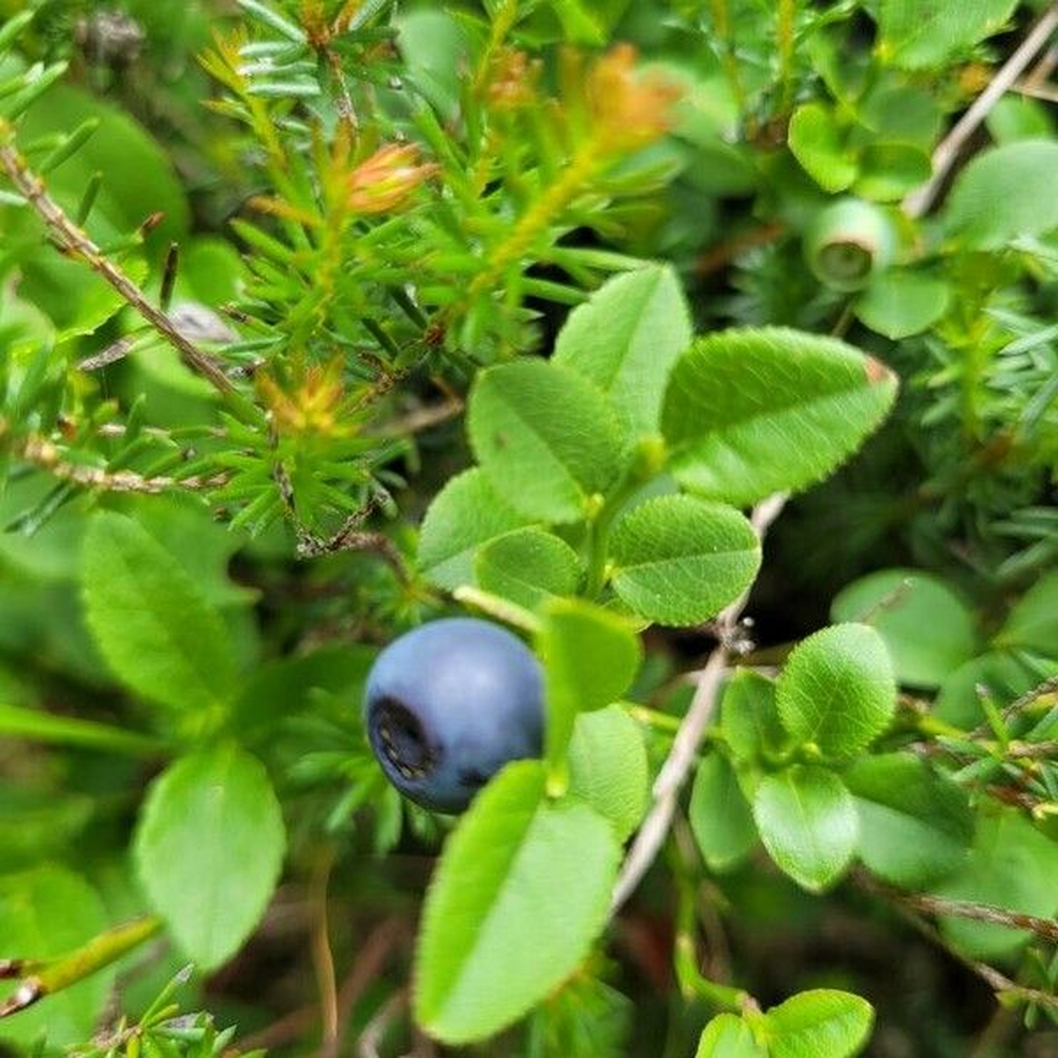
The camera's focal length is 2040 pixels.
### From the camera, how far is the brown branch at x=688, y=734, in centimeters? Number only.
11.4

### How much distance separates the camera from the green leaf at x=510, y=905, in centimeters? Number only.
8.4

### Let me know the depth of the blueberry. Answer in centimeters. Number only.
9.1

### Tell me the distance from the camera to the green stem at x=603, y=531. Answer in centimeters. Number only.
9.5

